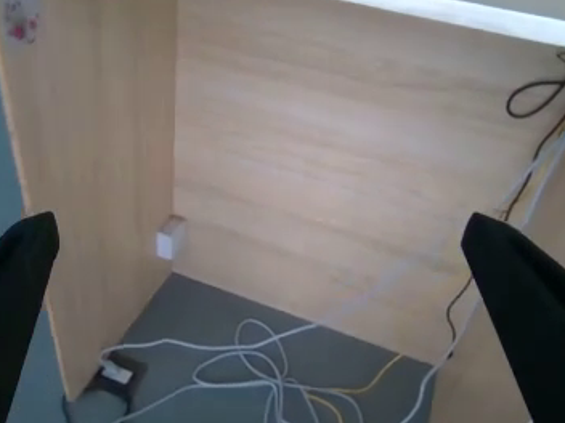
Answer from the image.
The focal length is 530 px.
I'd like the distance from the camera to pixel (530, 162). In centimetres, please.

99.4 cm

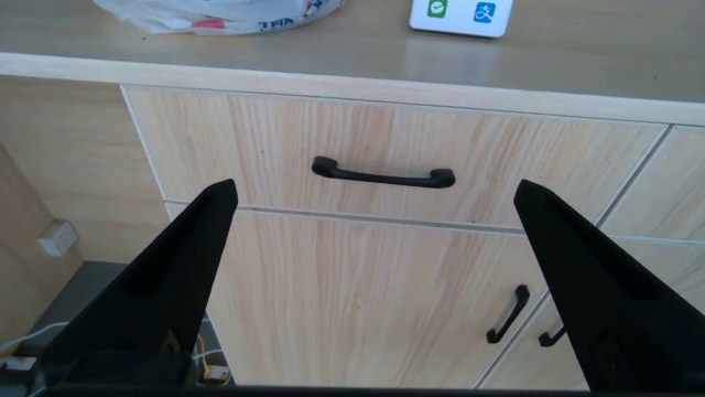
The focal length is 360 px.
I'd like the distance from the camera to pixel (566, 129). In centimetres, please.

27.9 cm

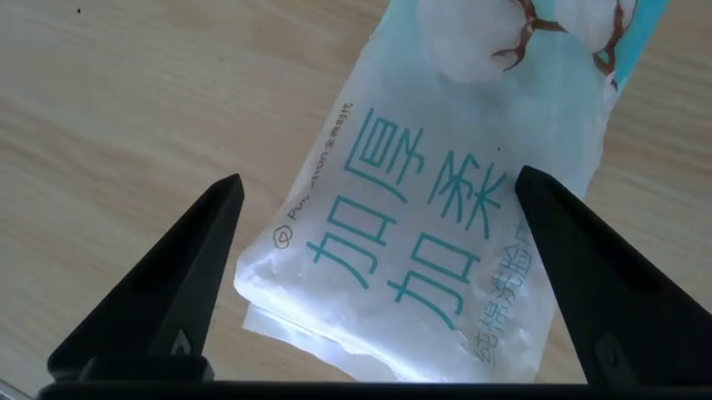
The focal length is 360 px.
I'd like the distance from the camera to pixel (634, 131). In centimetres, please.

16.3 cm

